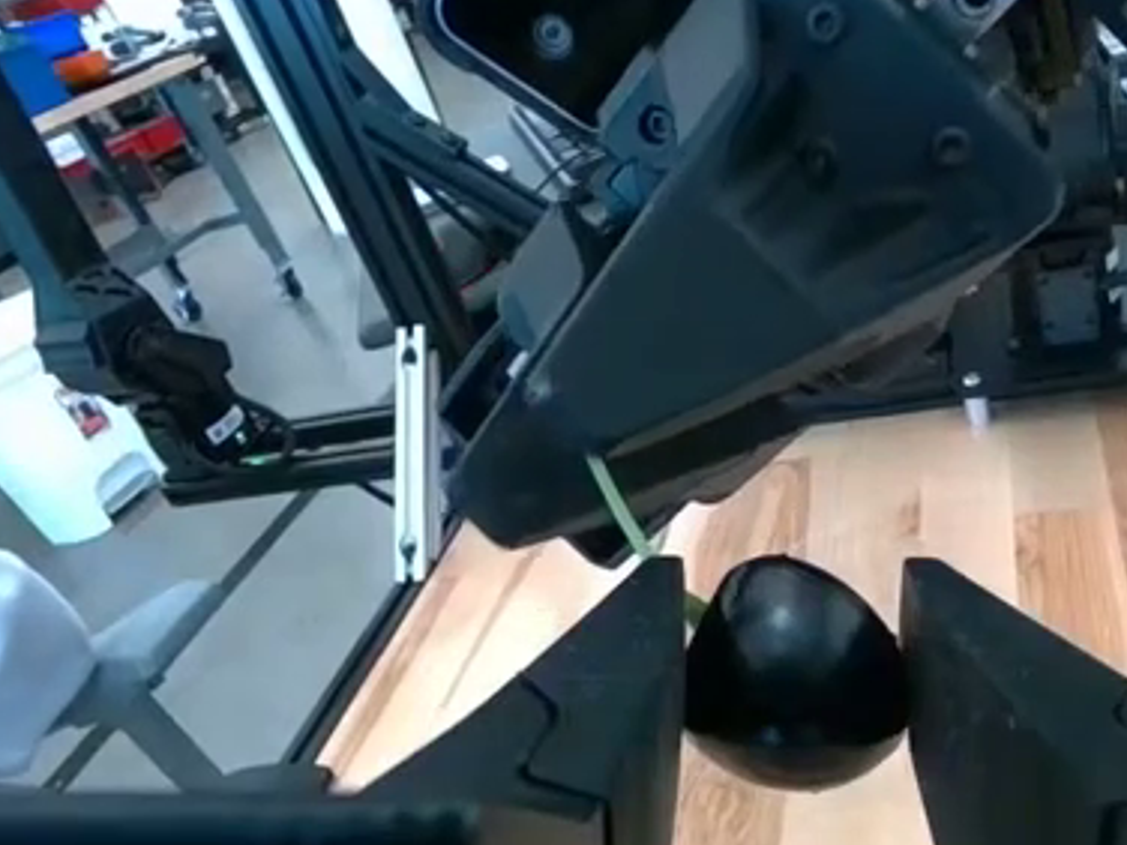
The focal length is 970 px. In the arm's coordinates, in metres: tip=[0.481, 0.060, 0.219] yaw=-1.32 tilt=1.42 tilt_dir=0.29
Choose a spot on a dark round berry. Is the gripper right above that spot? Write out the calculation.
Dark round berry: at (792, 675)
Where the gripper would land: (799, 594)
Offset right in the image ≈ -0.002 m
Offset up in the image ≈ -0.014 m
Image right, in the arm's axes = (cos(yaw), sin(yaw)) = (cos(-1.32), sin(-1.32)) = (0.248, -0.969)
Image up, in the arm's axes = (-sin(yaw), cos(yaw)) = (0.969, 0.248)
Move = offset right × image right + offset up × image up = -0.002 × (0.248, -0.969) + (-0.014) × (0.969, 0.248) = (-0.014, -0.002) m
New position = tip + move = (0.481, 0.060) + (-0.014, -0.002) = (0.467, 0.058) m
Distance to move = √((-0.014)² + (-0.002)²) = 0.014 m
Lined up (within 0.02 m)? 0.014 < 0.02, so yes
